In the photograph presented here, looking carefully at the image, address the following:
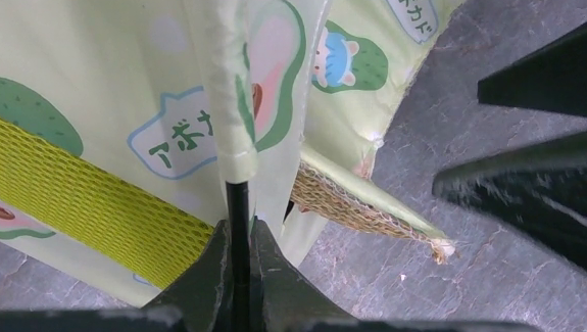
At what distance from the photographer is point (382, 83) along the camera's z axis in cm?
27.4

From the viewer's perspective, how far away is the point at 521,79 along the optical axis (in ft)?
0.733

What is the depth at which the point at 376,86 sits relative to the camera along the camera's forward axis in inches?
10.76

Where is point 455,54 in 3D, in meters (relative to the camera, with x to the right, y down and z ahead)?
(0.113, -0.078, 0.324)

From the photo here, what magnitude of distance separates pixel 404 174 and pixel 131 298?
0.197m

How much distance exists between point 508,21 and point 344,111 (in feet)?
0.521

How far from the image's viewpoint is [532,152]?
0.165 m

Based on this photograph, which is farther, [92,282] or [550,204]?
[92,282]

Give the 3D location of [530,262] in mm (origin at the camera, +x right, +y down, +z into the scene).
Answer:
(174, 71, 343)

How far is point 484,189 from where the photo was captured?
184mm

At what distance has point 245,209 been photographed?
119 millimetres

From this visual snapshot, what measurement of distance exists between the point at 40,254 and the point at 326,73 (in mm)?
198

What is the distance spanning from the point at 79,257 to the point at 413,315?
8.87 inches

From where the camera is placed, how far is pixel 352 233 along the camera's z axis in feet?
0.990

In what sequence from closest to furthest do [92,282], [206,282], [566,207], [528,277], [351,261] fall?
[206,282]
[566,207]
[92,282]
[351,261]
[528,277]

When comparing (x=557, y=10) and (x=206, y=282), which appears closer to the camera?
(x=206, y=282)

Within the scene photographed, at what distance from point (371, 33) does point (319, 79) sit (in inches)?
1.60

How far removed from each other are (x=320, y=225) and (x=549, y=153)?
0.155 m

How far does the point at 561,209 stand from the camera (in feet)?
0.551

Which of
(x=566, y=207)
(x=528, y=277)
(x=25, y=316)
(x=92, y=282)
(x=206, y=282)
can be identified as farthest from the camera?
(x=528, y=277)

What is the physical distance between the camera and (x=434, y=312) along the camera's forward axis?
320mm

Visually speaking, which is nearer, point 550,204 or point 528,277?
point 550,204

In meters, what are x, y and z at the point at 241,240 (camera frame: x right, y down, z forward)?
(-0.014, 0.020, 0.116)
